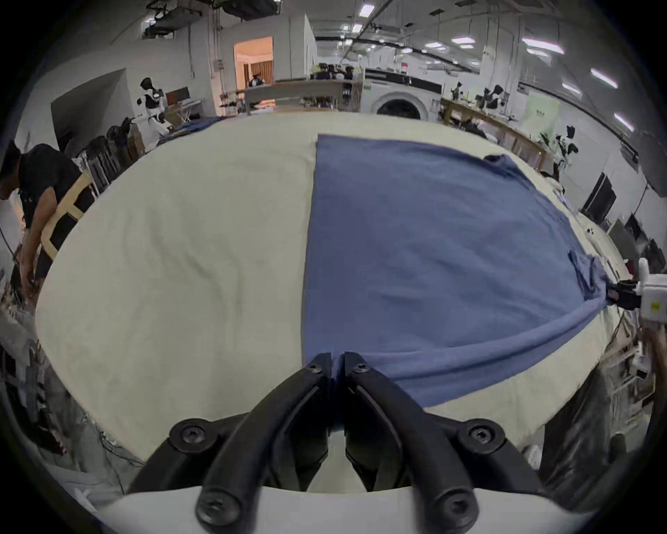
**Is the spot at pixel (381,168) at less than 700 millimeters from the camera? Reply YES or NO.**
YES.

**How much distance separates the camera from the spot at pixel (187,280) (mm)? A rough figure will do. Just the number.**
146

**How far is the spot at pixel (226,292) from me, looking through this camera (mm)? A rough figure will do. Just the number.**
143

**Give me the direct distance from the spot at pixel (226,292) to the spot at pixel (285,232). (Unit: mm) A rough figure will do. Just the number.**
80

**depth from camera for the spot at pixel (461,337)
(Unit: mm) A rough figure will do. Just the number.**
143

**How do the spot at pixel (237,167) and the spot at pixel (171,336) compare, which is closer to the camera?**
spot at pixel (171,336)

**Not the pixel distance, the real one: how far is the spot at pixel (461,337) from the spot at pixel (381,168) (mm)? A rough figure will do. Just the number.**
255

**Estimate how far from the lens the spot at pixel (285,232) is. (Unit: mm) A rough figure will do. Just the number.**
185

